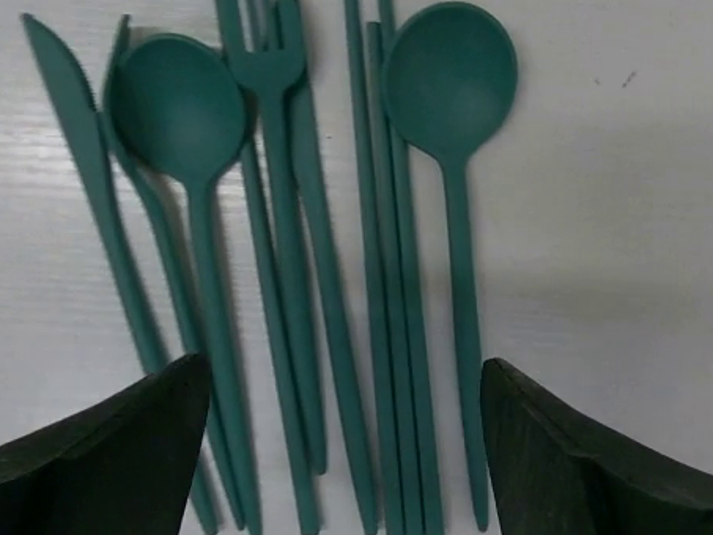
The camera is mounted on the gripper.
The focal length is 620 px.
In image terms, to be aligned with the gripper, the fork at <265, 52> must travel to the right.
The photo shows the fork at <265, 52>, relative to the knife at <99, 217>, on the right.
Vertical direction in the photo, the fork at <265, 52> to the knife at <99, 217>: down.
